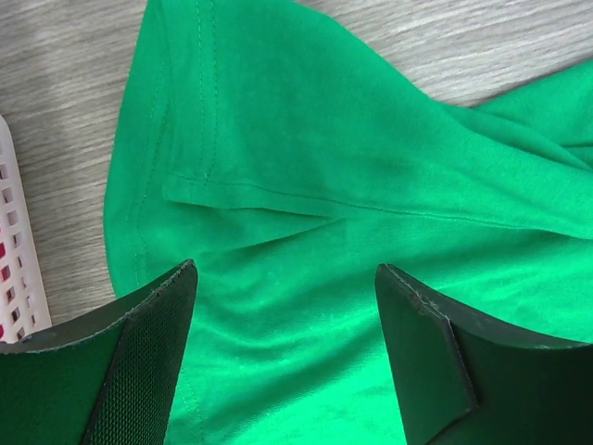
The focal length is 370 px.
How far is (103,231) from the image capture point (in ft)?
0.610

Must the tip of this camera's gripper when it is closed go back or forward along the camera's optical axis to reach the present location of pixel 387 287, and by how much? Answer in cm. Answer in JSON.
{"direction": "back", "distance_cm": 1.9}

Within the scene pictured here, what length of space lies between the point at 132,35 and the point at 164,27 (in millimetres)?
18

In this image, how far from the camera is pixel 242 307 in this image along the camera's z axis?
0.192 metres

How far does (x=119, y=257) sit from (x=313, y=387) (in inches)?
4.92

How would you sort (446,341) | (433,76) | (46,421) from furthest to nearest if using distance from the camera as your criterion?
(433,76)
(446,341)
(46,421)

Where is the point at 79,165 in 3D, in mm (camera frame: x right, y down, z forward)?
(-106, -29, 176)

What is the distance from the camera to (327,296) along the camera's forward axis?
0.187 m

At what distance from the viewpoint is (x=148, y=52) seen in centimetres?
15.5

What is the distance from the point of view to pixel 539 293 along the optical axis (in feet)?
0.595

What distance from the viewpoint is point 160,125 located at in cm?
16.4

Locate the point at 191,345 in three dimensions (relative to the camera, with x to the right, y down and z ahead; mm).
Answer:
(-59, 67, 202)

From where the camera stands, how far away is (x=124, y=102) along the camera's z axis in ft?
0.531

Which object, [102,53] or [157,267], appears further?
[157,267]

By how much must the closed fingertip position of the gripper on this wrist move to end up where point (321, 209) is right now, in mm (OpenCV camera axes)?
(15, -25, 24)

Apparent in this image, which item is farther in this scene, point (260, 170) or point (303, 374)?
point (303, 374)

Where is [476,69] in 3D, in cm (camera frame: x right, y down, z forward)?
(7.7, -6.7, 15.5)

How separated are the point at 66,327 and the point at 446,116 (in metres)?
0.151

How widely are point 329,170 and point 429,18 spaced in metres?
0.075

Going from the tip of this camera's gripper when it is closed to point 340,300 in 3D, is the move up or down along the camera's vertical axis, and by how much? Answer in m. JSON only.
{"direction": "down", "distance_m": 0.021}

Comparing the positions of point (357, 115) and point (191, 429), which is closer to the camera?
point (357, 115)

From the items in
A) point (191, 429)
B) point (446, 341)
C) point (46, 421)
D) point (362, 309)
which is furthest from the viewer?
point (191, 429)

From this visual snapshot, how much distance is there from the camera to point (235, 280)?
187 millimetres

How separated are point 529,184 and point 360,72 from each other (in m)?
0.086

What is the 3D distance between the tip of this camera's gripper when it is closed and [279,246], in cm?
3.3

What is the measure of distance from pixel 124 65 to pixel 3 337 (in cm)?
12.7

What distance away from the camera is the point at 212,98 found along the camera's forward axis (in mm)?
158
